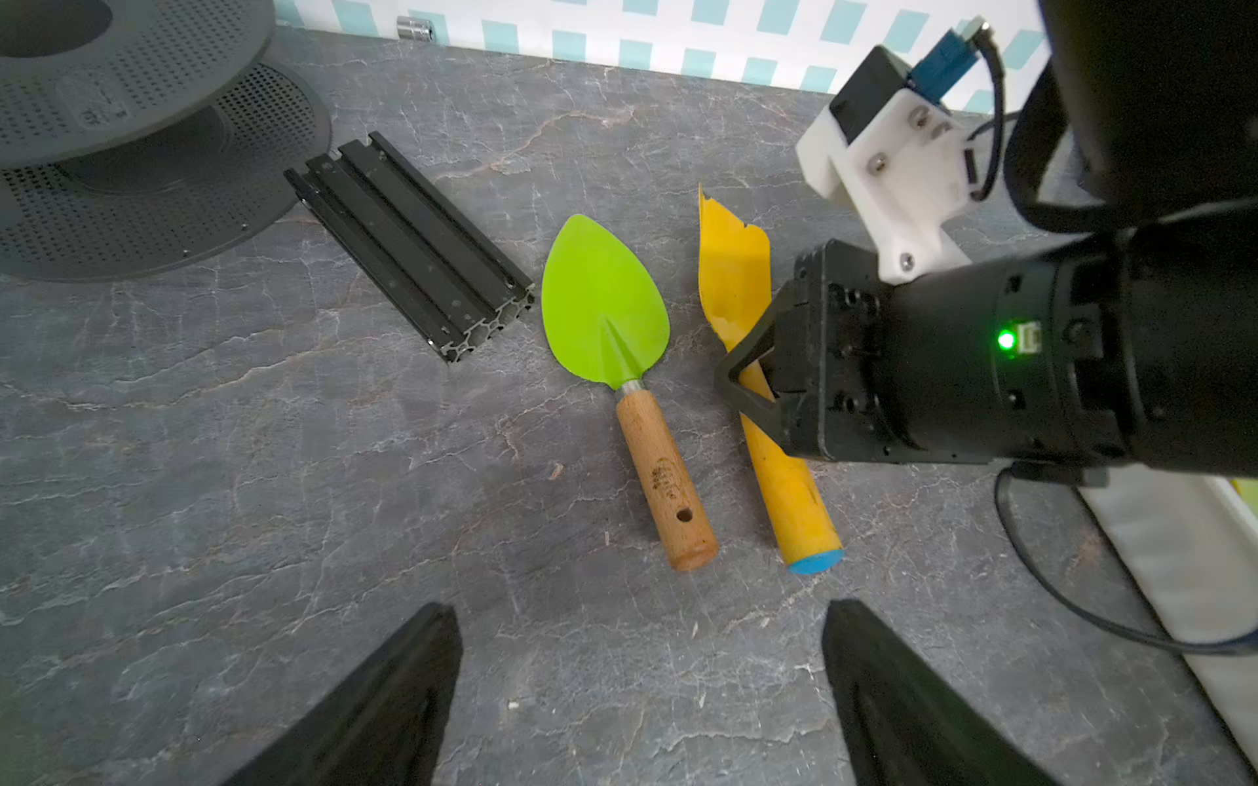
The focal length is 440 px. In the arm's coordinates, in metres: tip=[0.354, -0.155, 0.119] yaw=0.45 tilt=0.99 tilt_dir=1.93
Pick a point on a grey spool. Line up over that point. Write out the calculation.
Grey spool: pixel (141, 208)
Going straight down, the gripper lands at: (601, 637)
Offset right in the image ≈ -0.266 m
Offset up in the image ≈ 0.197 m
Image right, in the arm's axes = (cos(yaw), sin(yaw)) = (cos(0.45), sin(0.45)) = (0.900, 0.435)
Image up, in the arm's axes = (-sin(yaw), cos(yaw)) = (-0.435, 0.900)
Move = offset right × image right + offset up × image up = -0.266 × (0.900, 0.435) + 0.197 × (-0.435, 0.900) = (-0.325, 0.062) m
Target = tip + move = (0.354, -0.155) + (-0.325, 0.062) = (0.029, -0.093) m
Distance to move = √((-0.325)² + 0.062²) = 0.331 m
Lined up before moving (within 0.02 m)? 0.331 ≥ 0.02, so no
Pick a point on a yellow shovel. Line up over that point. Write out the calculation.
Yellow shovel: pixel (736, 285)
Going straight down, the gripper lands at: (601, 637)
Offset right in the image ≈ 0.072 m
Offset up in the image ≈ 0.170 m
Image right, in the arm's axes = (cos(yaw), sin(yaw)) = (cos(0.45), sin(0.45)) = (0.900, 0.435)
Image up, in the arm's axes = (-sin(yaw), cos(yaw)) = (-0.435, 0.900)
Move = offset right × image right + offset up × image up = 0.072 × (0.900, 0.435) + 0.170 × (-0.435, 0.900) = (-0.009, 0.184) m
Target = tip + move = (0.354, -0.155) + (-0.009, 0.184) = (0.345, 0.029) m
Distance to move = √((-0.009)² + 0.184²) = 0.184 m
Lined up before moving (within 0.02 m)? 0.184 ≥ 0.02, so no
